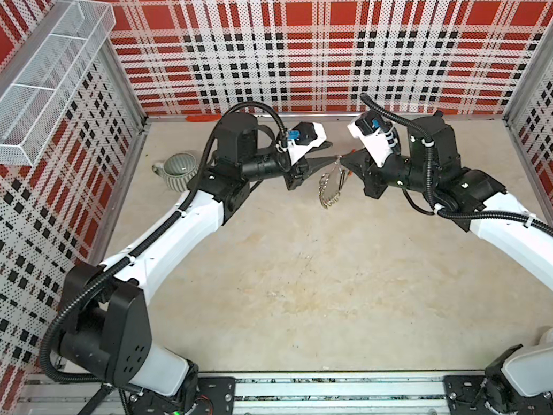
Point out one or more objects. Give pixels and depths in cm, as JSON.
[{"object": "white wire basket", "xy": [85, 29], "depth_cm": 91.9}]
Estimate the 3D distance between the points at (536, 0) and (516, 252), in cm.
76.1
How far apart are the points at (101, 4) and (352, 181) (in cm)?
75.7
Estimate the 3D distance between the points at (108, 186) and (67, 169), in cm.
20.2
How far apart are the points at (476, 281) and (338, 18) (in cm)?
73.1
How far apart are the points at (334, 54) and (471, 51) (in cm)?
38.9
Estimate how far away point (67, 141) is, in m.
0.930
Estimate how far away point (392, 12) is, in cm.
102.2
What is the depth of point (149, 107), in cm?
126.8
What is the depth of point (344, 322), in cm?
85.2
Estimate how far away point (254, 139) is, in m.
0.640
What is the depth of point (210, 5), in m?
1.003
